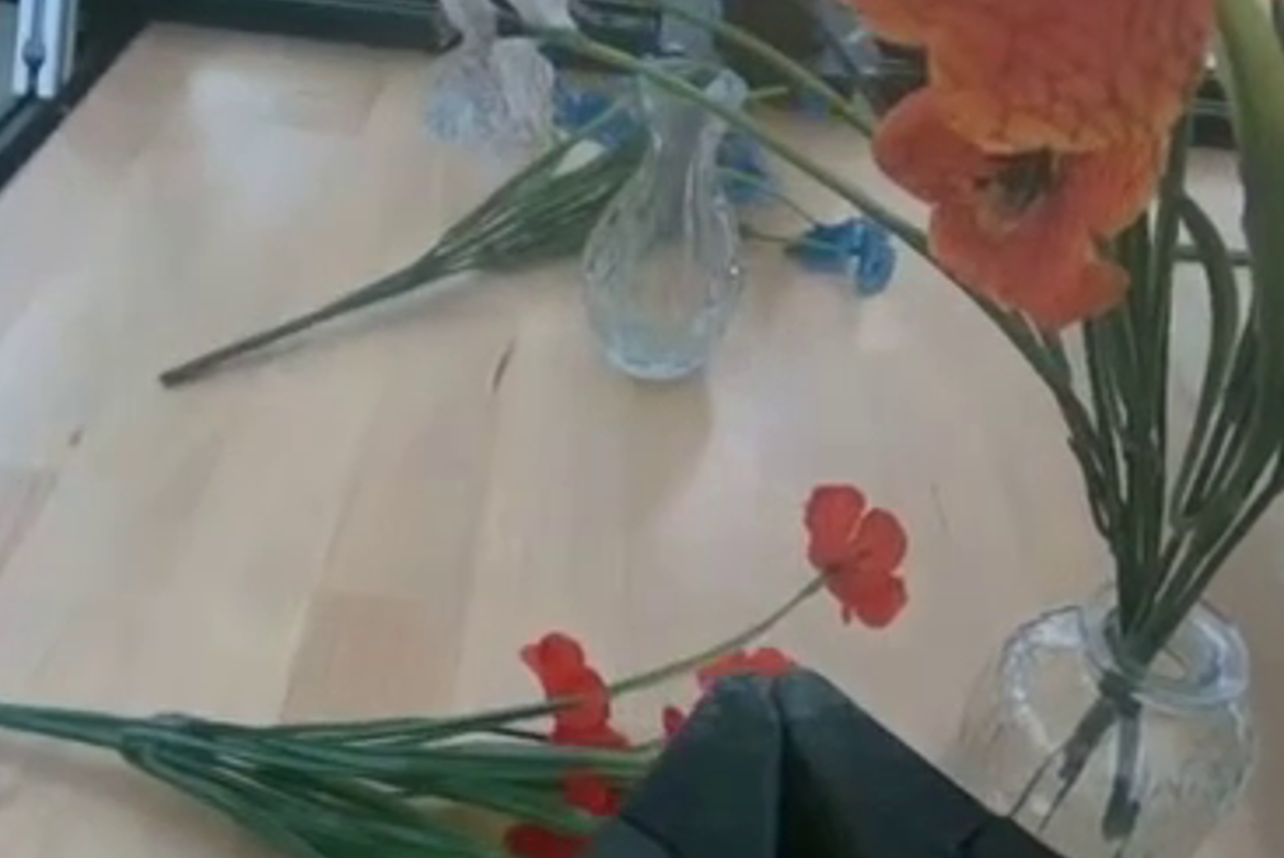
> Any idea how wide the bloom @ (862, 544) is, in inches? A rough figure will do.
1
